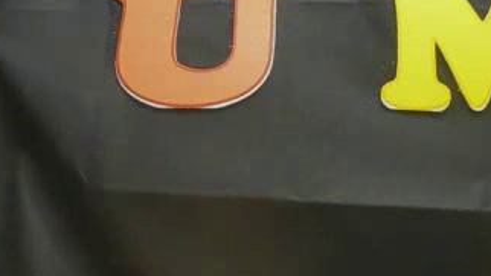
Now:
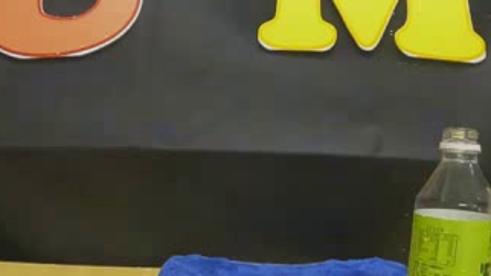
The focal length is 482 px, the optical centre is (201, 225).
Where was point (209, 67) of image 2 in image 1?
[337, 124]
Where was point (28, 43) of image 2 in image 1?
[165, 93]
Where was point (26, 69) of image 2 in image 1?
[164, 118]
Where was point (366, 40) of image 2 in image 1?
[477, 101]
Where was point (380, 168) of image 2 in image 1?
[488, 220]
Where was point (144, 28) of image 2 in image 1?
[276, 84]
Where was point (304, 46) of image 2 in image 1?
[422, 106]
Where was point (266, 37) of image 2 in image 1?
[388, 96]
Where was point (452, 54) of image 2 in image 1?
out of view
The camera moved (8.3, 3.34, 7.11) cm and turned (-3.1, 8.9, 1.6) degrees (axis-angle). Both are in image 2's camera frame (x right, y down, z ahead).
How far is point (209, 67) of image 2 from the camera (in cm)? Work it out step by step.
Match in image 1: (337, 124)
Lens distortion: too large to triangulate
Depth by eye ≈ 65.3 cm
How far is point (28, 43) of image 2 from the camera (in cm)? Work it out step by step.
Match in image 1: (165, 93)
Lens distortion: too large to triangulate
Depth by eye ≈ 67.8 cm
